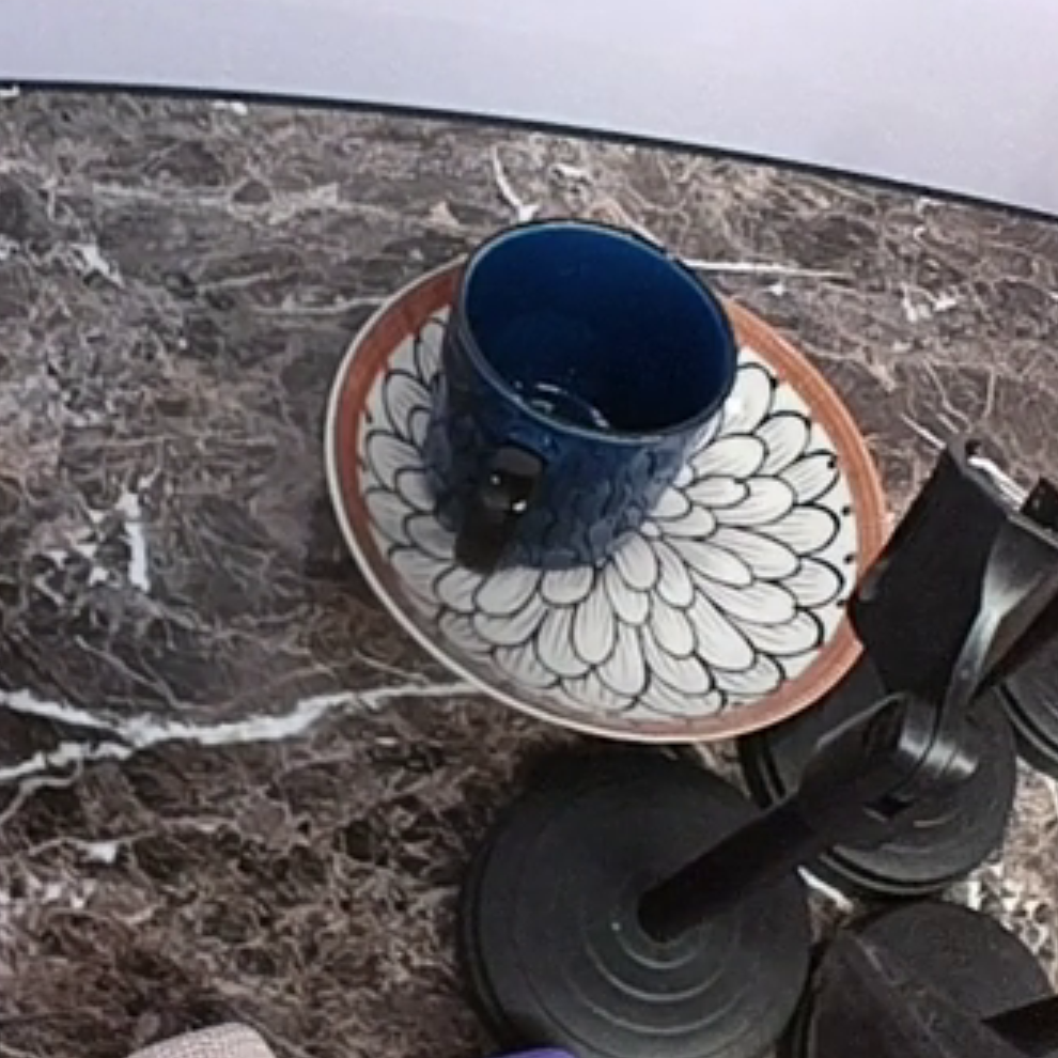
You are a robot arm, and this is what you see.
Q: How wide do my fingers need to spread to hold the dark blue mug? In mm, please.
A: About 79 millimeters.
Q: Need the dark blue mug's length. In mm, please.
A: It's 112 millimeters long.
